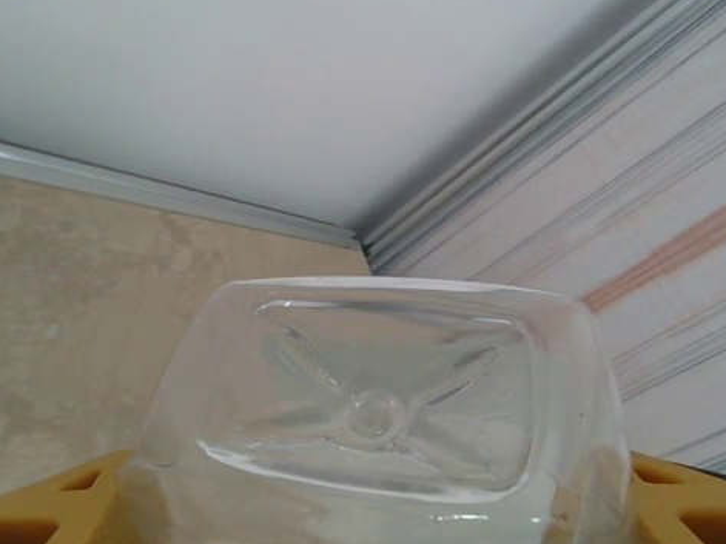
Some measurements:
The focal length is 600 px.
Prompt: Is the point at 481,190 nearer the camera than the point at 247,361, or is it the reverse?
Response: The point at 247,361 is closest.

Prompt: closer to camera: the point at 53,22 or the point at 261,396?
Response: The point at 261,396 is nearer the lens.

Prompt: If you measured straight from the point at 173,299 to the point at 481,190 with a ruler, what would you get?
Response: Looks like 477 mm.

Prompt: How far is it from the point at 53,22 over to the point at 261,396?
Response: Roughly 572 mm.

